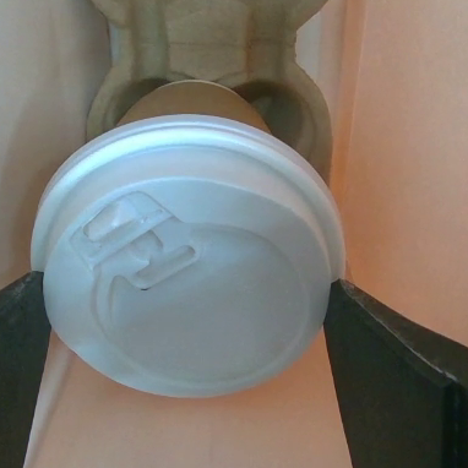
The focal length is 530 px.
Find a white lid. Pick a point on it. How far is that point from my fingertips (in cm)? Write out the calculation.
Where the fingertips would meet: pixel (187, 285), depth ≈ 14.9 cm
White lid: pixel (188, 248), depth ≈ 13.6 cm
Ahead = object depth − fingertip depth = 13.6 − 14.9 = -1.3 cm
Right of the fingertips ≈ 0.0 cm
Down from the fingertips ≈ -1.1 cm
Total distance = √(ahead² + right² + down²) = √((-1.3)² + 0.0² + (-1.1)²) = 1.7 cm
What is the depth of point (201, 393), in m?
0.158
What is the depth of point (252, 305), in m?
0.143
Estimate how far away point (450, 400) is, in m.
0.075
